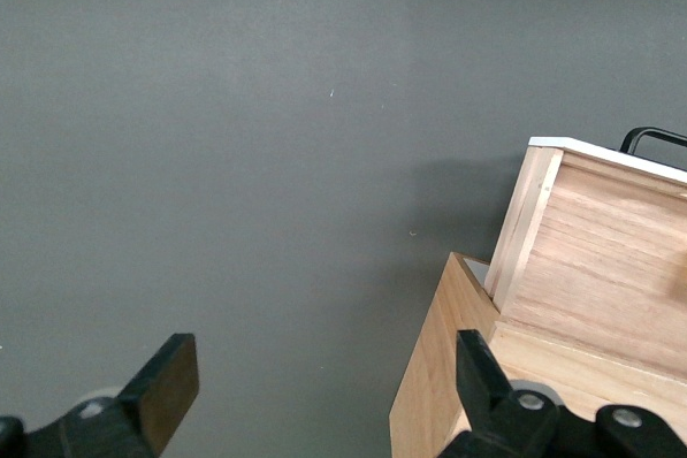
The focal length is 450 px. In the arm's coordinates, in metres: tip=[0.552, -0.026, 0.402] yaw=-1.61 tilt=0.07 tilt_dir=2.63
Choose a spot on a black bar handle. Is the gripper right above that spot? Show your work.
Black bar handle: at (633, 136)
Where the gripper would land: (359, 192)
Error right in the image ≈ 0.259 m
Error up in the image ≈ 0.071 m
Image right, in the arm's axes = (cos(yaw), sin(yaw)) = (cos(-1.61), sin(-1.61)) = (-0.039, -0.999)
Image up, in the arm's axes = (-sin(yaw), cos(yaw)) = (0.999, -0.039)
Move = error right × image right + error up × image up = 0.259 × (-0.039, -0.999) + 0.071 × (0.999, -0.039) = (0.061, -0.262) m
Target = tip + move = (0.552, -0.026) + (0.061, -0.262) = (0.613, -0.288) m
Distance to move = √(0.061² + (-0.262)²) = 0.269 m
Lined up (within 0.02 m)? 0.269 ≥ 0.02, so no
